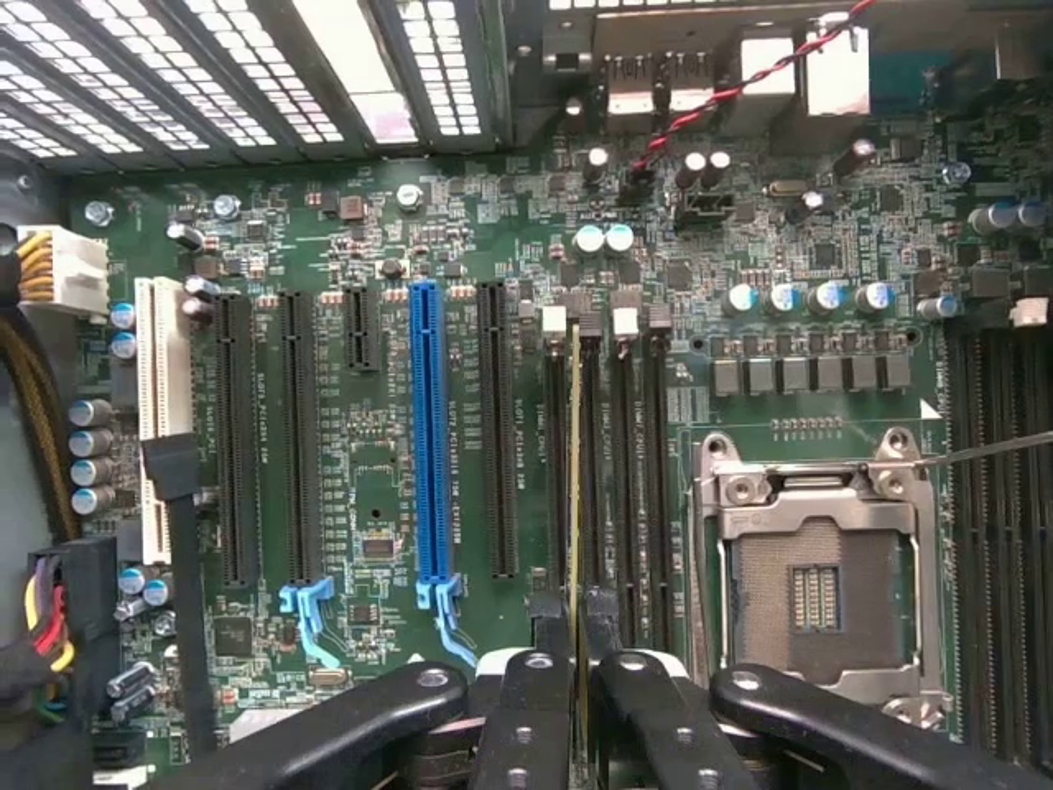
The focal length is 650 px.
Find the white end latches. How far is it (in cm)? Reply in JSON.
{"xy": [553, 315], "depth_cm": 18.6}
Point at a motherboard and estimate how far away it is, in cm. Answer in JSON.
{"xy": [377, 246], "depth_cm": 20.5}
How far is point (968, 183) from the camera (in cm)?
20.1
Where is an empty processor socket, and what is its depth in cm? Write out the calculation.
Position in the image: (813, 586)
Edges: (724, 570), (928, 566)
Span in pixels = √((928 − 724)² + (570 − 566)²) = 204 px
Physical span ≈ 6.3 cm
Distance = focal length × physical span ÷ span in pixels = 650 × 6.3 ÷ 204 = 20.1 cm
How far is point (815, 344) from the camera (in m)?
0.200
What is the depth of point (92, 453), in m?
0.199
